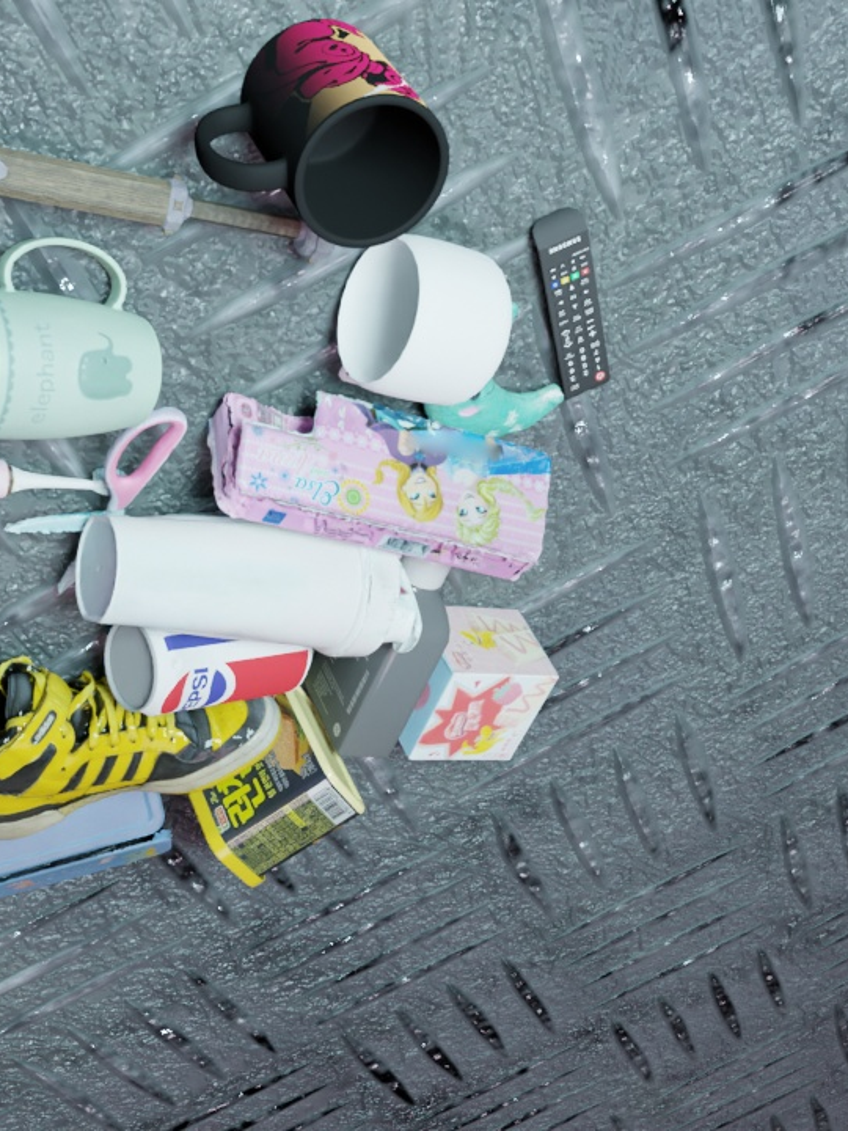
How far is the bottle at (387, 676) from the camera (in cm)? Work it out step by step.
Edges: (440, 564), (341, 756)
Real span across the view ~ 15.5 cm
Apparent span = sqrt((440 - 341)**2 + (756 - 564)**2) = 216 px
Focal length ~ 1440 px
Distance from the camera = focal length * real span / apparent span = 1440 * 15.5 / 216 = 103.3 cm
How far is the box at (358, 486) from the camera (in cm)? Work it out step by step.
Edges: (209, 439), (546, 515)
Real span across the view ~ 21.9 cm
Apparent span = sqrt((546 - 209)**2 + (515 - 439)**2) = 345 px
Distance from the camera = focal length * real span / apparent span = 1440 * 21.9 / 345 = 91.4 cm
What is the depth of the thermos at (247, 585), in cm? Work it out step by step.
Edges: (75, 557), (418, 607)
Real span across the view ~ 22.3 cm
Apparent span = sqrt((418 - 75)**2 + (607 - 557)**2) = 347 px
Distance from the camera = focal length * real span / apparent span = 1440 * 22.3 / 347 = 92.5 cm
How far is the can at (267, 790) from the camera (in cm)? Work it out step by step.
Edges: (206, 844), (337, 752)
Real span across the view ~ 11.7 cm
Apparent span = sqrt((337 - 206)**2 + (844 - 752)**2) = 160 px
Distance from the camera = focal length * real span / apparent span = 1440 * 11.7 / 160 = 105.3 cm
